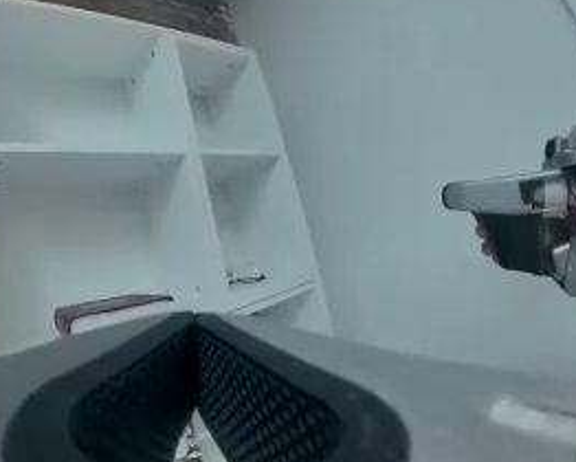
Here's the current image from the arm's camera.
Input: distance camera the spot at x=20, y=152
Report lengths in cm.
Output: 38.9
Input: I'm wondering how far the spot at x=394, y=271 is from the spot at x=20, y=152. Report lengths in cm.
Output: 99.5
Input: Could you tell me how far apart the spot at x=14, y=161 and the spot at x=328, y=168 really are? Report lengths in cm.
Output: 91.9
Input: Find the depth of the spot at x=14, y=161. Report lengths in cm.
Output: 41.1
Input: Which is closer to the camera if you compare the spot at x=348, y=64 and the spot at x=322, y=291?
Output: spot at x=322, y=291
